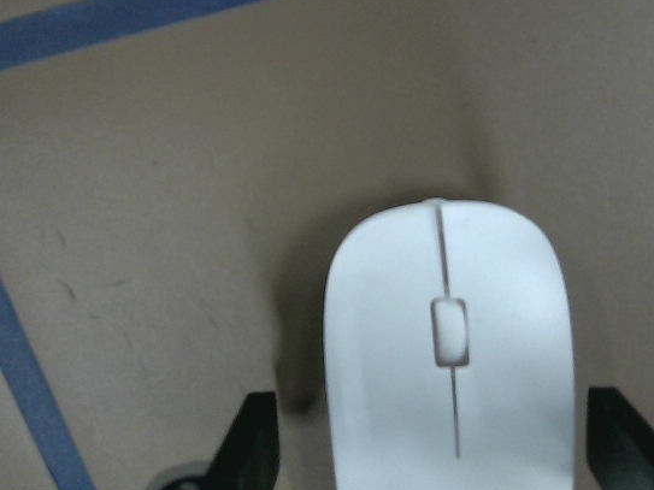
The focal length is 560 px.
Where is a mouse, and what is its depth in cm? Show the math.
Position in the image: (448, 340)
Endpoints: (324, 346), (571, 346)
Size in pixels = 571 - 324 = 247 px
Physical size: about 5.7 cm
Depth = focal length * physical size / size in pixels = 560 * 5.7 / 247 = 12.9 cm
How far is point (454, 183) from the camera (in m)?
0.140
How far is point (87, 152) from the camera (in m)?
0.134
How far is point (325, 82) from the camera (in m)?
0.133
